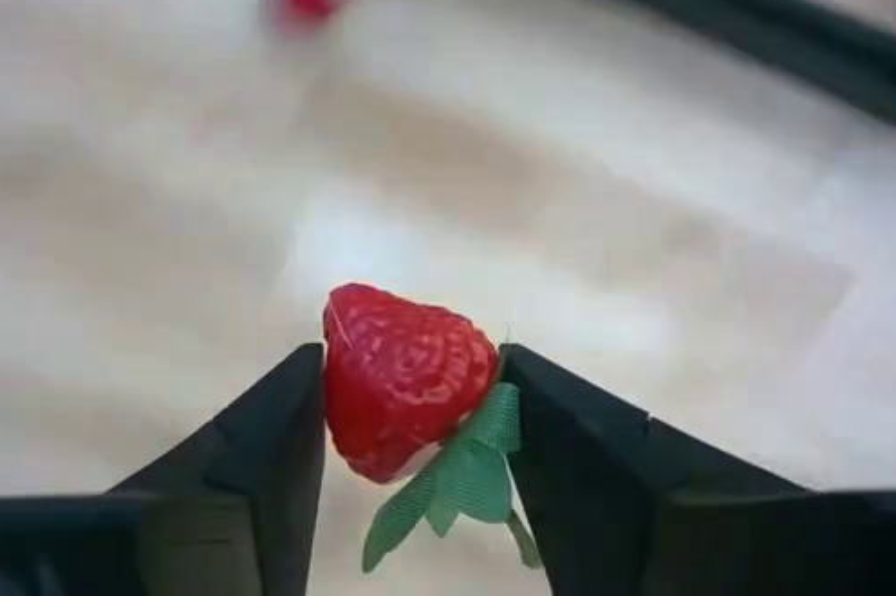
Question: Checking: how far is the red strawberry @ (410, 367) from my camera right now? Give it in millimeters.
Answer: 89 millimeters

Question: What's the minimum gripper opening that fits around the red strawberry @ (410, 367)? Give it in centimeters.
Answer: 2.4 centimeters

